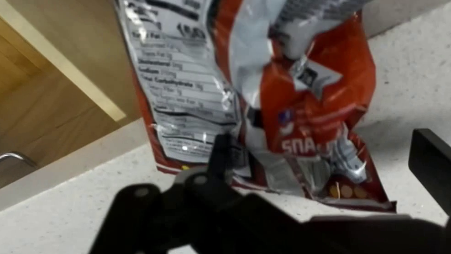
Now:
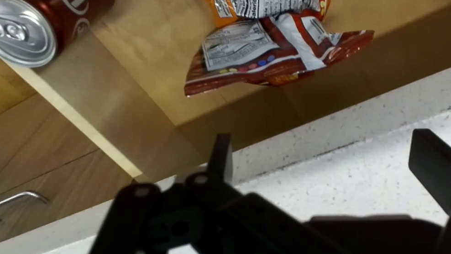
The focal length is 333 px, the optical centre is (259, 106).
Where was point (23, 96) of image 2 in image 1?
[29, 77]
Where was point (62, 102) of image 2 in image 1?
[21, 19]
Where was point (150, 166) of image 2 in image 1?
[137, 109]
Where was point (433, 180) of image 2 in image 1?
on the gripper
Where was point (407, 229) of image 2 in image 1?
on the gripper
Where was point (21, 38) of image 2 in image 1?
out of view
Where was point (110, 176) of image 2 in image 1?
[99, 131]
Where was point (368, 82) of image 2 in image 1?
hidden
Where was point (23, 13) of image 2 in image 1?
out of view
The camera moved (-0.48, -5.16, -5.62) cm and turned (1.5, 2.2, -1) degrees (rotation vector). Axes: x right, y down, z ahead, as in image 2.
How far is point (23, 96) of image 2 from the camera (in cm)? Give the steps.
Same point in image 1: (29, 77)
Lens distortion: small
Corrected for the turn = (29, 77) rotated by (-1.5, -2.2, 1) degrees = (11, 81)
Disparity in y = 81 - 96 = -15 px
Pixels from centre = 81 - 106 = -25 px
Depth = (focal length * move down - pixels from centre * move ahead) / disparity = (333 * (-5.16) - (-25) * (-5.62)) / (-15) = (-1718.28 - 140.5) / (-15) = -1858.78 / (-15) = 123.9 cm
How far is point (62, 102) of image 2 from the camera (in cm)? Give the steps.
Same point in image 1: (21, 19)
Lens distortion: small
Corrected for the turn = (21, 19) rotated by (-1.5, -2.2, 1) degrees = (4, 22)
Disparity in y = 22 - 102 = -80 px
Pixels from centre = 22 - 106 = -84 px
Depth = (focal length * move down - pixels from centre * move ahead) / disparity = (333 * (-5.16) - (-84) * (-5.62)) / (-80) = (-1718.28 - 472.08) / (-80) = -2190.36 / (-80) = 27.4 cm
